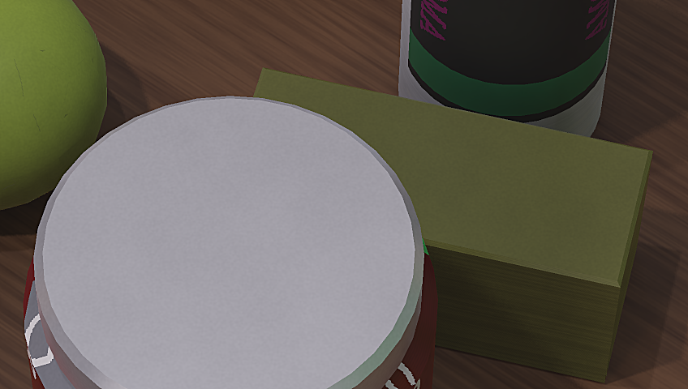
Q: What's the distance from my viewpoint to the surface at (62, 346)? No need to be exact.
A: The depth is 0.63 meters.
Q: Which one is less deep in the scene, the surface at (295, 96) or the surface at (363, 177)?
A: Pretty sure it's the surface at (363, 177).
Q: If you measured from the camera, would the surface at (417, 309) or the surface at (79, 85) be closer?
A: It's the surface at (417, 309).
Q: Would you say the surface at (279, 27) sits under 0.66 meters away from the camera?
A: No
Q: Taking depth into account, what's the distance between the surface at (186, 98) and the surface at (417, 309)? No need to be exact.
A: 0.19 meters or so.
Q: What's the distance to the surface at (186, 98) from the camera position? No need to be exact.
A: 0.81 meters from the camera.
Q: Distance, the surface at (62, 346) to the surface at (79, 85)? No need to be exact.
A: The distance is about 0.15 meters.
